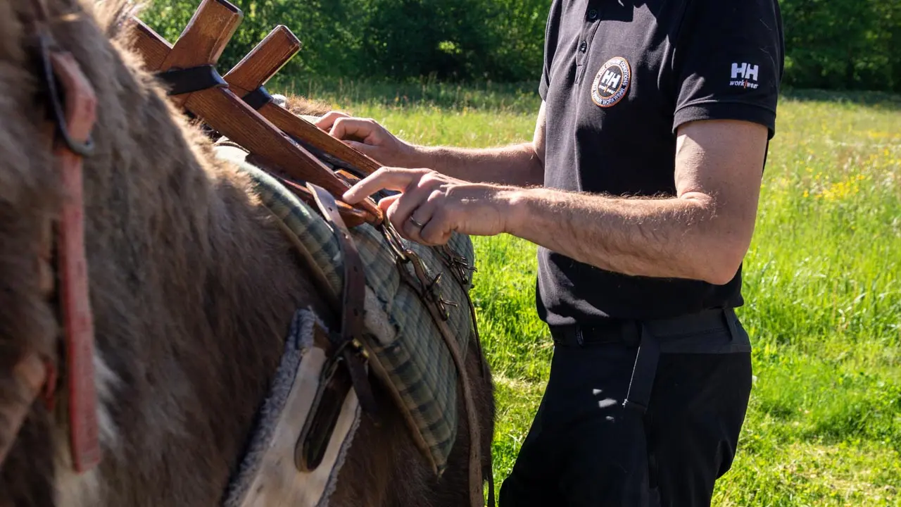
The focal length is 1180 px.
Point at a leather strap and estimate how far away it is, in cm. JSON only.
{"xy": [70, 238], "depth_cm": 83.5}
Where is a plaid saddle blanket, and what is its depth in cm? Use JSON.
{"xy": [388, 312], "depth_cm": 118.9}
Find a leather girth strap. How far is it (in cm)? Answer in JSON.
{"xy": [338, 347], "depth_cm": 110.4}
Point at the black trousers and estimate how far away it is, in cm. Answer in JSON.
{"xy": [626, 436], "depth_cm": 141.6}
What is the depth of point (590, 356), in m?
1.48
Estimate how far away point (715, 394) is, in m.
1.44
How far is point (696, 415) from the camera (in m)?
1.43
